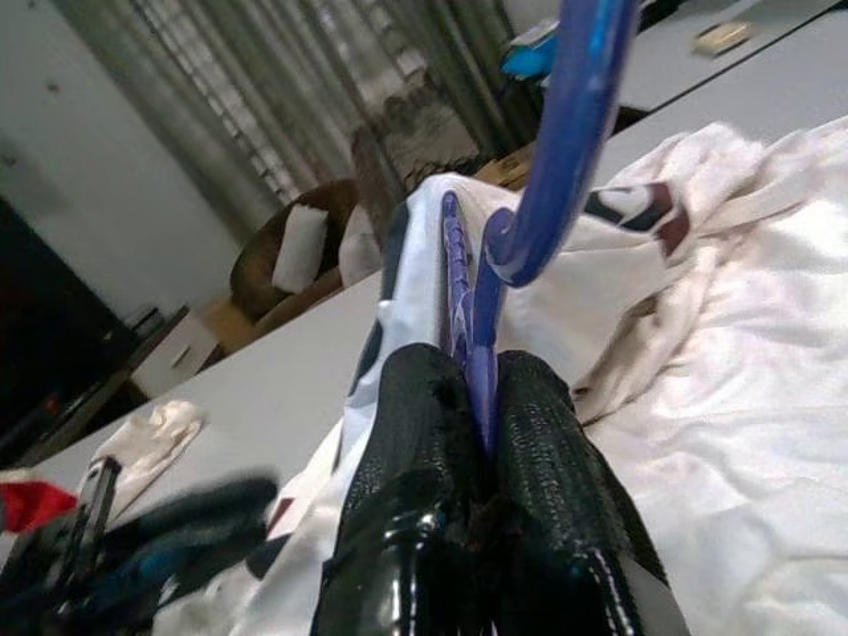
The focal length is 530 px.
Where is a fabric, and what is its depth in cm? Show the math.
Location: (146, 447)
Opposite edges: (119, 429), (162, 472)
Size in pixels = sqrt((162 - 119)**2 + (472 - 429)**2) = 61 px
Physical size ~ 8.2 cm
Distance = focal length * physical size / size in pixels = 530 * 8.2 / 61 = 71.2 cm
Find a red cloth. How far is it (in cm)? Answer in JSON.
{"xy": [31, 502], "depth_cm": 61.6}
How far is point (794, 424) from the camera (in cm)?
24.0
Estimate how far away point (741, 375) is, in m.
0.281
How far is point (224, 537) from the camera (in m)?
0.213
